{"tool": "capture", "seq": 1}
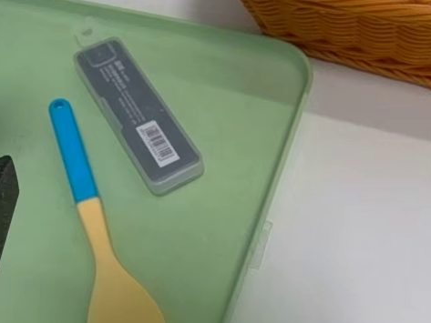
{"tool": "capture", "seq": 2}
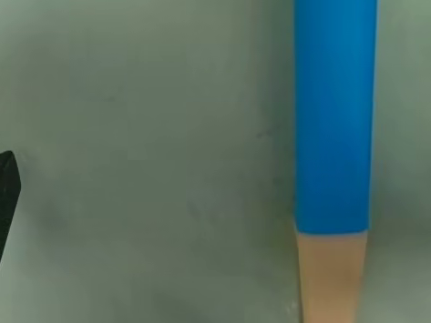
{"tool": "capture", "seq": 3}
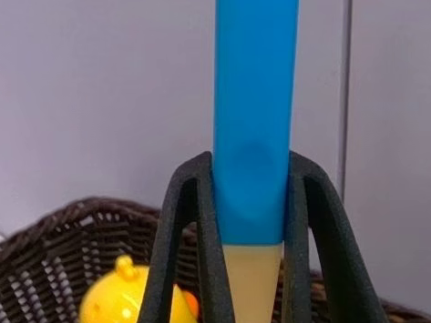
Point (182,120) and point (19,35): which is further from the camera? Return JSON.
{"answer": "point (19,35)"}
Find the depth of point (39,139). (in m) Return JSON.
{"answer_m": 0.460}
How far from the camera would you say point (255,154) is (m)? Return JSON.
{"answer_m": 0.099}
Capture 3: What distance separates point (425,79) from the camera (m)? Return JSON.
{"answer_m": 0.237}
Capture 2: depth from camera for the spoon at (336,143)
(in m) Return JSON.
{"answer_m": 0.110}
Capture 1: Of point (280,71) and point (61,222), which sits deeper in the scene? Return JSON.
{"answer": "point (280,71)"}
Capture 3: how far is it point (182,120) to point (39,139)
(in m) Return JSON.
{"answer_m": 0.168}
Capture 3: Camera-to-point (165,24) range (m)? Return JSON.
{"answer_m": 0.322}
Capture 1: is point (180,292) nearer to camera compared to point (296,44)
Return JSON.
{"answer": true}
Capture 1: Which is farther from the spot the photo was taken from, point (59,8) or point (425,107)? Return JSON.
{"answer": "point (59,8)"}
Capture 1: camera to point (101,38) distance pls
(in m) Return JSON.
{"answer_m": 0.430}
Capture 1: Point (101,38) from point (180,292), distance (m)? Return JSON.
{"answer_m": 0.207}
